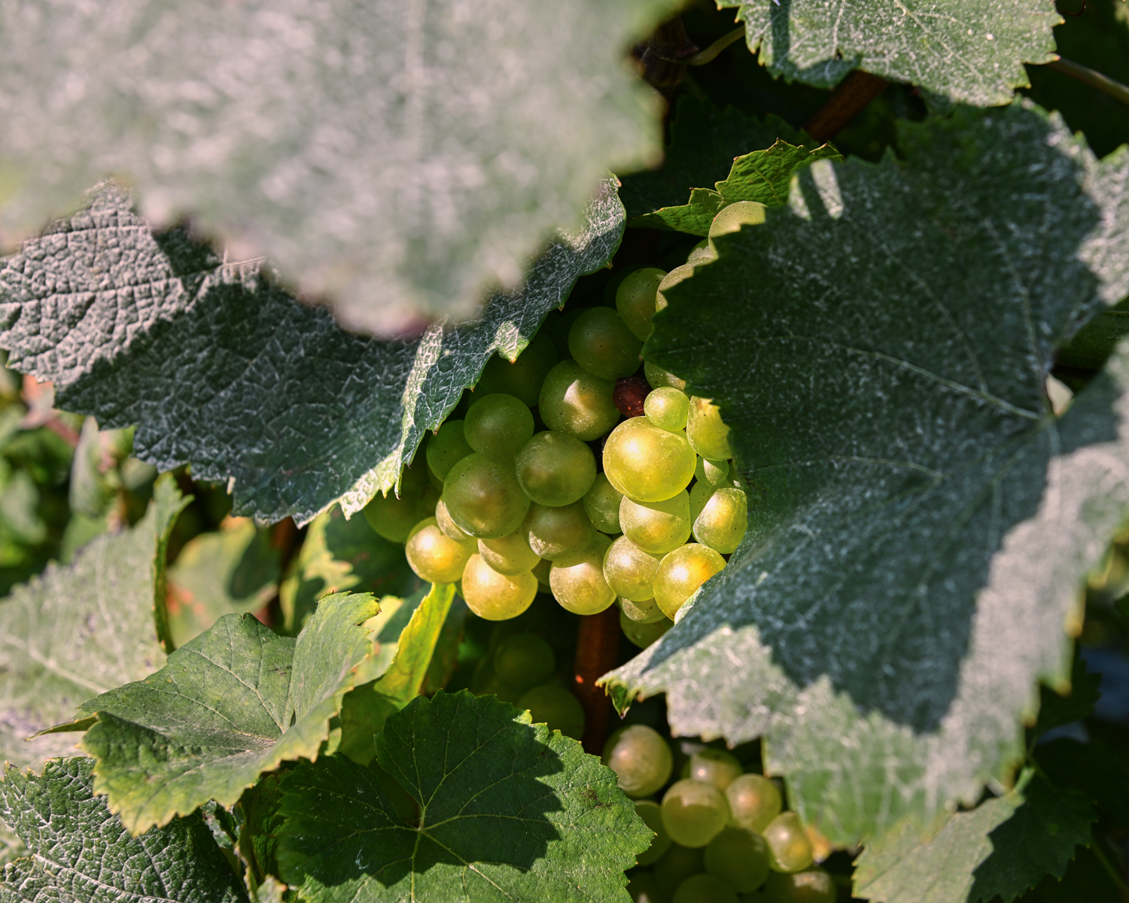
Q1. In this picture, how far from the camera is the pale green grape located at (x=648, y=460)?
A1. ~0.199 meters

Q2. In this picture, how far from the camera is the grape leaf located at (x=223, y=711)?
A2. ~0.214 meters

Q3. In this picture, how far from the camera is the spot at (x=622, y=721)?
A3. ~0.253 meters

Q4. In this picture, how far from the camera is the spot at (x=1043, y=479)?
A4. ~0.161 meters

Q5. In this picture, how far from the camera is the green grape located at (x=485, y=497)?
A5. ~0.211 meters

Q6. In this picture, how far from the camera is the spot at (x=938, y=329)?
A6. ~0.176 meters

